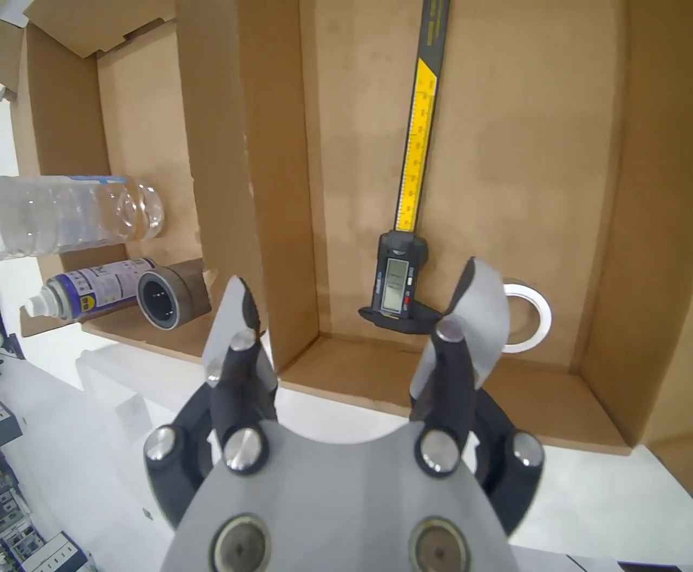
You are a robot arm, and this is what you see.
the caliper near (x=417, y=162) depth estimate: 16.9 centimeters
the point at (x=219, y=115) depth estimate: 15.0 centimeters
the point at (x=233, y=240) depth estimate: 16.9 centimeters
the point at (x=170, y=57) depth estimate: 21.7 centimeters
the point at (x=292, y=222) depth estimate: 19.2 centimeters
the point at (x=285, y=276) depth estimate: 18.8 centimeters
